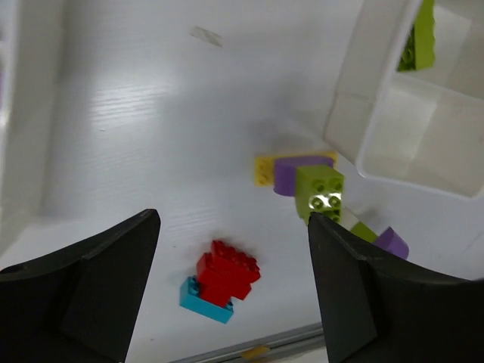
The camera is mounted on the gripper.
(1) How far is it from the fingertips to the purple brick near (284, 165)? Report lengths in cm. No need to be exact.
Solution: About 16 cm from the purple brick near (284, 165).
